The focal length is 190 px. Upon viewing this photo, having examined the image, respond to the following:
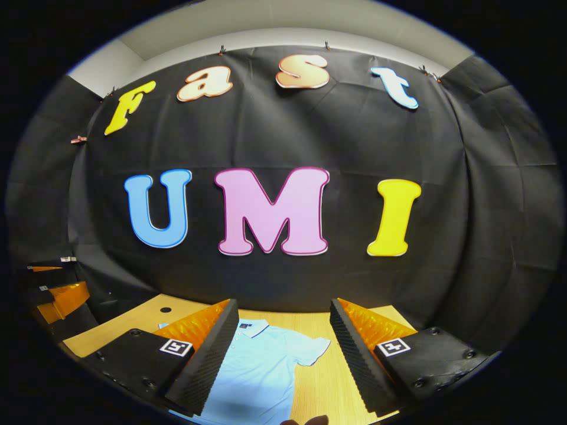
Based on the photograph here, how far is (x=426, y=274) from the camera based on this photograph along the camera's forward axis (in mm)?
585

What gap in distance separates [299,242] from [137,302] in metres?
0.862

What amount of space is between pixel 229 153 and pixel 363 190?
45.2 cm

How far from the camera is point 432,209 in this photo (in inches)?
21.37

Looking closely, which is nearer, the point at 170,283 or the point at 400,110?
the point at 400,110

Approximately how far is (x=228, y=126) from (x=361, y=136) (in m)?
0.437

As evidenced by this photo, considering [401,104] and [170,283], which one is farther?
[170,283]

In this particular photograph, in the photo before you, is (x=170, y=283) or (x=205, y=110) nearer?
(x=205, y=110)

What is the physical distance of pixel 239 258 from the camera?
0.629m

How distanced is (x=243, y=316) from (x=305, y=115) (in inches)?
34.22

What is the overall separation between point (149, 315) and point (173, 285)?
0.212 metres

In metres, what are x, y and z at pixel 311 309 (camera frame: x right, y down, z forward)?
(0.113, 0.441, 0.659)

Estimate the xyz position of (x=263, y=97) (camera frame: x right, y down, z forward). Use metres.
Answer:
(-0.067, -0.443, 0.529)

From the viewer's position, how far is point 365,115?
20.25 inches

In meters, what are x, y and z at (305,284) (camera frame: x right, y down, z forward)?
(0.081, 0.298, 0.638)

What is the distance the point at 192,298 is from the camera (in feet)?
2.229

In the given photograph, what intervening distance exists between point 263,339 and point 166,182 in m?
0.694

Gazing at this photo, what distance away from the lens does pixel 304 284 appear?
2.091ft

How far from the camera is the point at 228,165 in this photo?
1.884 ft

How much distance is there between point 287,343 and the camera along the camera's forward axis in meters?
0.465

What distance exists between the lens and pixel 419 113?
47.7 centimetres
